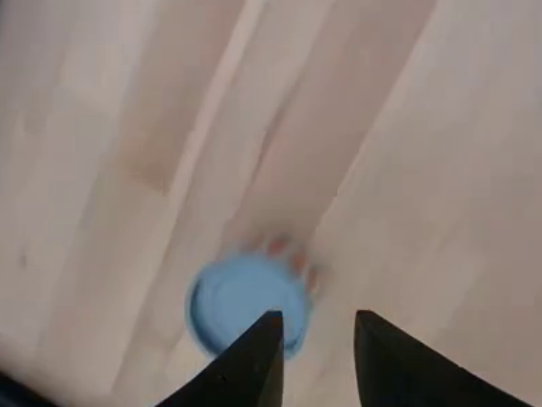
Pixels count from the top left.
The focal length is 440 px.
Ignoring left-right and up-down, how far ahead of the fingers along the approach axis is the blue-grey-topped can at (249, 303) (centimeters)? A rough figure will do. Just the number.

10

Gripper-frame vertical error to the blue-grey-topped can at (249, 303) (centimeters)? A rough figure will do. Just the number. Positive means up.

-5

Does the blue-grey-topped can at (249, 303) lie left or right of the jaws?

left

